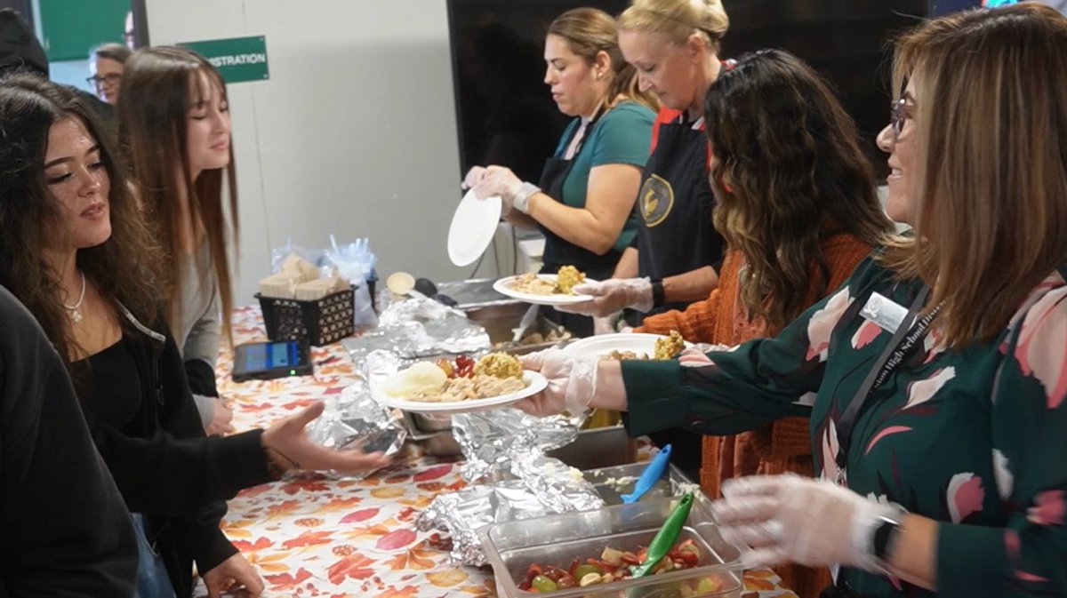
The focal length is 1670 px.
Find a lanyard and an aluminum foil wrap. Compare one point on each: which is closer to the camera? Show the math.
Lanyard: pixel (884, 370), depth: about 191.5 cm
Aluminum foil wrap: pixel (505, 506), depth: about 235.1 cm
Compare the depths: 191.5 < 235.1
Answer: lanyard
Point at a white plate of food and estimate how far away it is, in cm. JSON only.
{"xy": [458, 385], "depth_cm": 246.3}
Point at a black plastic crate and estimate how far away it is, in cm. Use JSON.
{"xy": [310, 318], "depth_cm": 356.2}
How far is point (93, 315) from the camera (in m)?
2.275
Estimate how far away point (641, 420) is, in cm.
233.1
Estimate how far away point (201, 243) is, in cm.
295.1
